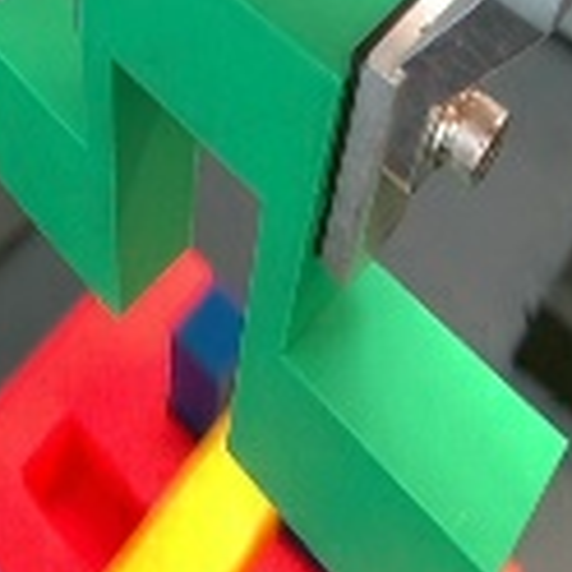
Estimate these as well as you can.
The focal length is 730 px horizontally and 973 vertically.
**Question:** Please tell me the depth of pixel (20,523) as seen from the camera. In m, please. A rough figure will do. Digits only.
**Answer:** 0.32

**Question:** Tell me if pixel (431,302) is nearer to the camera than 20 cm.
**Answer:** No.

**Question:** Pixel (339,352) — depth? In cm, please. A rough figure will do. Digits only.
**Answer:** 16

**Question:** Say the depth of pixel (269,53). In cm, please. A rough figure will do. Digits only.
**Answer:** 12

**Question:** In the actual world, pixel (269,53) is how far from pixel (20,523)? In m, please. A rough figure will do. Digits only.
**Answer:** 0.26

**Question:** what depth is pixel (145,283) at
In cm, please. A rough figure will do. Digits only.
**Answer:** 21

